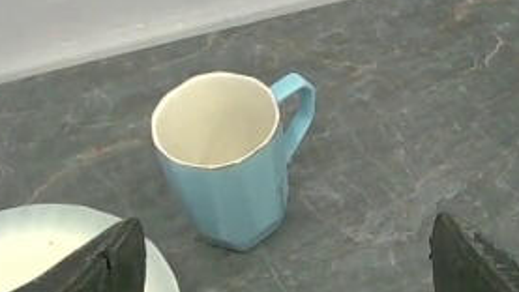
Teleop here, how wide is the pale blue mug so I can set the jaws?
Around 8.4 centimetres
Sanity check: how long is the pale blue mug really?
Around 11.9 centimetres
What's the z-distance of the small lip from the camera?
Around 44.8 centimetres
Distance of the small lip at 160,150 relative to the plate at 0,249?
Around 13.2 centimetres
